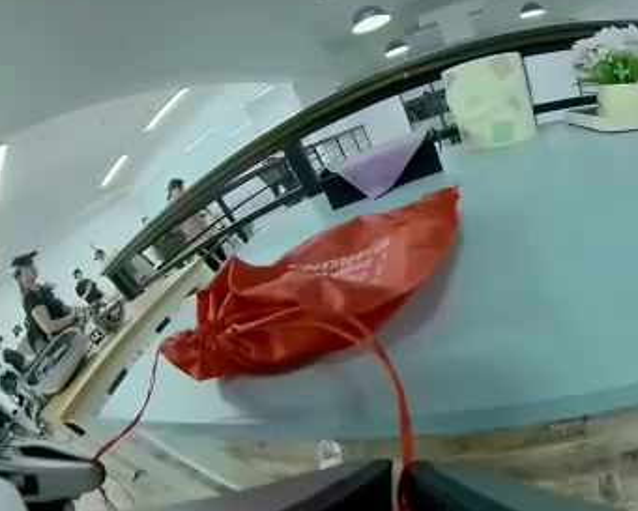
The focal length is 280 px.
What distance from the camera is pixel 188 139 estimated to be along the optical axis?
5690mm

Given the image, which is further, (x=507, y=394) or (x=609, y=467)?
(x=609, y=467)

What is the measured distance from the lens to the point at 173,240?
252.0cm

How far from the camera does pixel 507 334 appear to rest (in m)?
0.136

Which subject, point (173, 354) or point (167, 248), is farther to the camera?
point (167, 248)

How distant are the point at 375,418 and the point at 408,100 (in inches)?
272.24

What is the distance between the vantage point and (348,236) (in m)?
0.306

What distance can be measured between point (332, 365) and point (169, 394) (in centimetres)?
23.8

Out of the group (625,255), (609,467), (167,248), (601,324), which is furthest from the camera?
(167,248)

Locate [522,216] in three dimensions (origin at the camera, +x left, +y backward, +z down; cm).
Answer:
(-20.2, -24.3, -5.1)

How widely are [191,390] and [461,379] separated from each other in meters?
0.277

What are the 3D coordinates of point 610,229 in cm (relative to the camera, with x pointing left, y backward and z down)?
(-23.6, -16.0, -3.9)

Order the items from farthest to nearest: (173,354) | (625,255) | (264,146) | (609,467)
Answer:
(264,146)
(609,467)
(173,354)
(625,255)

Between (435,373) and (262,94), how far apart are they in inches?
234.76

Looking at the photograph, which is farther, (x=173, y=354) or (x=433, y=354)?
(x=173, y=354)

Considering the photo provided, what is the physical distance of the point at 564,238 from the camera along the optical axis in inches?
7.13

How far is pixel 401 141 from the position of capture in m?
0.539

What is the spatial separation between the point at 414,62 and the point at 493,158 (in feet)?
1.564

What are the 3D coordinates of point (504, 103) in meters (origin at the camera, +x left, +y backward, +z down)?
(-0.346, -0.480, -0.331)

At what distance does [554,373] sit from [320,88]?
663.0 centimetres

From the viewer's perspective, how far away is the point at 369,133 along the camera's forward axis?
6.478 meters

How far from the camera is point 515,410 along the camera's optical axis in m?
0.099

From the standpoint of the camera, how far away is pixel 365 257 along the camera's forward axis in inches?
9.96
